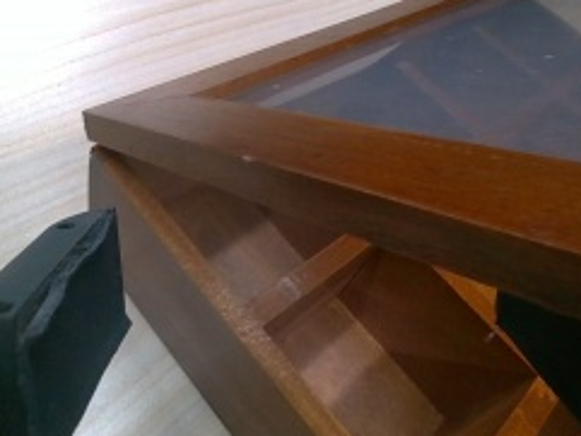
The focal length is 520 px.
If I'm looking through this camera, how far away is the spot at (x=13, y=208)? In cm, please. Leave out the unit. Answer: 18.2
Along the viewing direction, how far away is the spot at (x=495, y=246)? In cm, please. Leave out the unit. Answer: 6.7
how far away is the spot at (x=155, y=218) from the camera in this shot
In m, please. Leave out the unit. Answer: 0.133
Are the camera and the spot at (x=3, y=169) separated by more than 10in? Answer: No
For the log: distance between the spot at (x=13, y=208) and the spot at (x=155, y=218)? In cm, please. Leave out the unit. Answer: 8.1
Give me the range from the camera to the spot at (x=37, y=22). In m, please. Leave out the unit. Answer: 0.235
